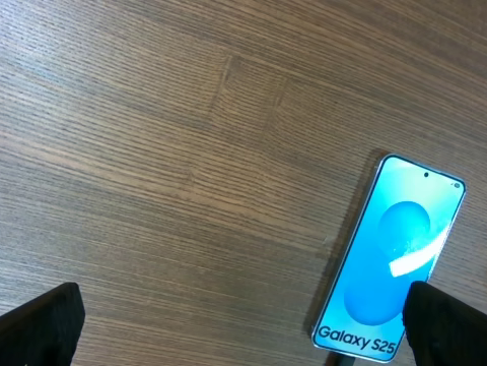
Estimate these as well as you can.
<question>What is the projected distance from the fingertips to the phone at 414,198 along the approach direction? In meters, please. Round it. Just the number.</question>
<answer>0.13</answer>
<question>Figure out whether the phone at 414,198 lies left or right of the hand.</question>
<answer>right</answer>
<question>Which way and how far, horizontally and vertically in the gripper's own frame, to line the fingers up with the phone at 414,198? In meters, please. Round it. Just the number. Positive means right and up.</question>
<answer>(0.12, -0.04)</answer>
